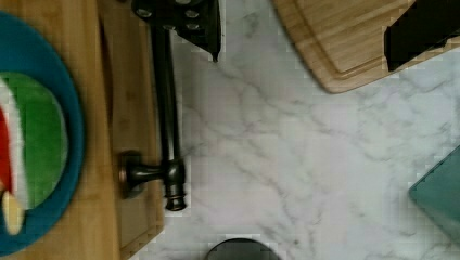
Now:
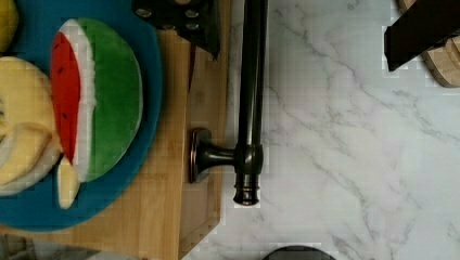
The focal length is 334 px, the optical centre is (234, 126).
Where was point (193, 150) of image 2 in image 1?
[122, 170]
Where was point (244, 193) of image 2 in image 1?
[173, 200]
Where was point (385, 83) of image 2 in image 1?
[283, 96]
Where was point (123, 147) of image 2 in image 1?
[55, 176]
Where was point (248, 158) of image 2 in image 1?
[172, 171]
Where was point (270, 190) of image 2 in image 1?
[203, 195]
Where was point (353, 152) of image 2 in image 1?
[267, 154]
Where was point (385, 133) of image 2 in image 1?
[290, 135]
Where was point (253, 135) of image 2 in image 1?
[174, 152]
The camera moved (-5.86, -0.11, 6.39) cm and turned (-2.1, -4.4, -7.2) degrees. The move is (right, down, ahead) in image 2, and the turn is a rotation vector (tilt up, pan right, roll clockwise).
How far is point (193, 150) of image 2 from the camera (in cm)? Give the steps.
In image 1: (122, 170)
Lens distortion: small
Without the rotation = (122, 170) rotated by (2.1, 4.4, 7.2) degrees = (146, 144)
Parallax in x = 146 - 193 = -47 px
Pixels from centre = 146 - 234 = -88 px
Depth = (focal length · move right - pixels from centre · move ahead) / parallax = (334 · (-5.86) - (-88) · 6.39) / (-47) = (-1957.24 - (-562.32)) / (-47) = -1394.92 / (-47) = 29.7 cm
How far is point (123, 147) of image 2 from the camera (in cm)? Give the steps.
In image 1: (55, 176)
Lens distortion: small
Without the rotation = (55, 176) rotated by (2.1, 4.4, 7.2) degrees = (83, 142)
Parallax in x = 83 - 123 = -40 px
Pixels from centre = 83 - 234 = -151 px
Depth = (focal length · move right - pixels from centre · move ahead) / parallax = (334 · (-5.86) - (-151) · 6.39) / (-40) = (-1957.24 - (-964.89)) / (-40) = -992.35 / (-40) = 24.8 cm
